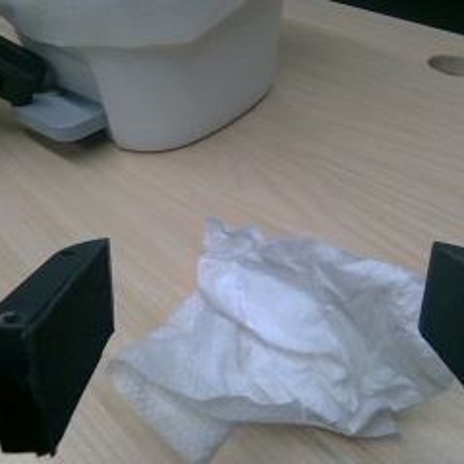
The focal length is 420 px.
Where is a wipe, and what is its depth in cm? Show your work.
Position in the image: (290, 345)
Edge pixels: (260, 233), (287, 423)
Span in the image = √((287 − 260)² + (423 − 233)²) = 192 px
True span ≈ 7.3 cm
Distance from the camera = focal length × true span / span in the image = 420 × 7.3 / 192 = 16.0 cm
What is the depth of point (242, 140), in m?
0.311
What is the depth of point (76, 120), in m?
0.272
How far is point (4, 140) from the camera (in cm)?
31.3
